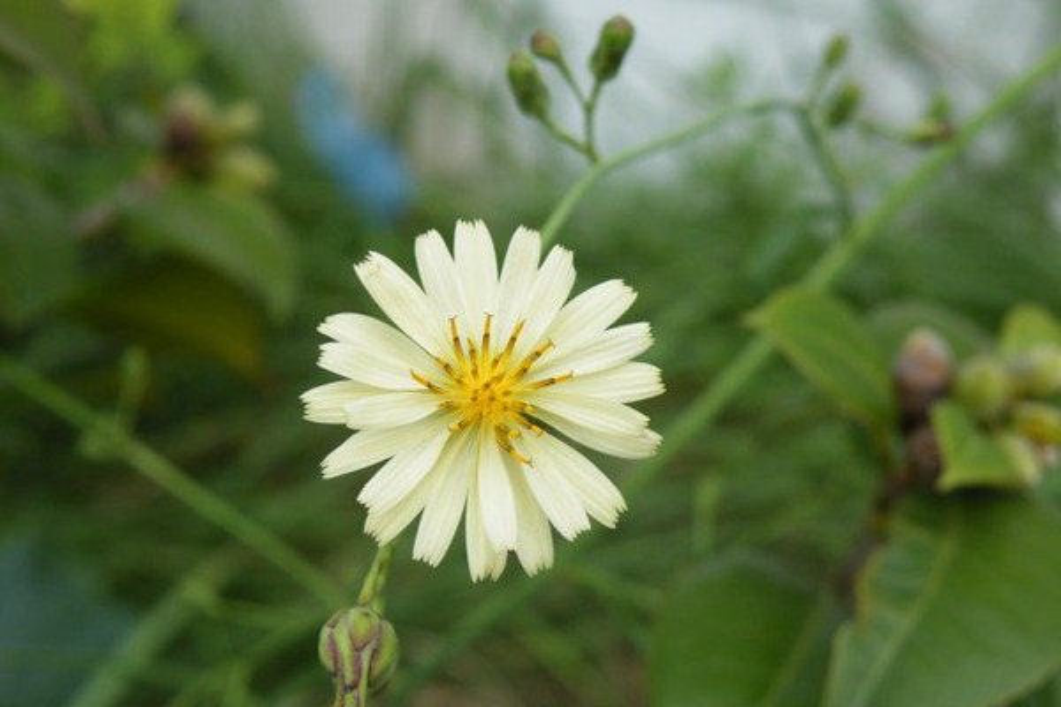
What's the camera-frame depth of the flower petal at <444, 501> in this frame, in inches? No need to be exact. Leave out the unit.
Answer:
4
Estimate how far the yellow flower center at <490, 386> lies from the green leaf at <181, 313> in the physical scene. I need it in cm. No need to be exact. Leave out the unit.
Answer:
9
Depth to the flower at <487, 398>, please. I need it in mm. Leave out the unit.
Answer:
116
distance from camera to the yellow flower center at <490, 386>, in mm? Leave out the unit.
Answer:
117
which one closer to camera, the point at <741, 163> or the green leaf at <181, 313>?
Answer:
green leaf at <181, 313>
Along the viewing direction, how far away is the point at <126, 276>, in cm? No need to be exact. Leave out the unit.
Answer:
19
